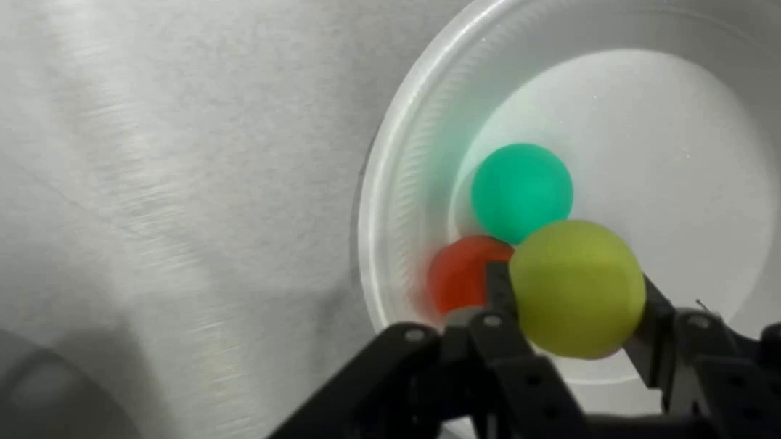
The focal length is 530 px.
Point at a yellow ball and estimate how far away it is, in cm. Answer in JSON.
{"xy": [576, 273], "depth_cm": 15.1}
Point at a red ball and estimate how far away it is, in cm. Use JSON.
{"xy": [456, 291], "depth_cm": 20.9}
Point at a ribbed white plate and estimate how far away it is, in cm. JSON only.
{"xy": [676, 72], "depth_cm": 22.5}
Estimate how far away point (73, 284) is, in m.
0.21
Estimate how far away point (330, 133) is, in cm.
21.5
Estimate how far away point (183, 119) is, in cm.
20.5
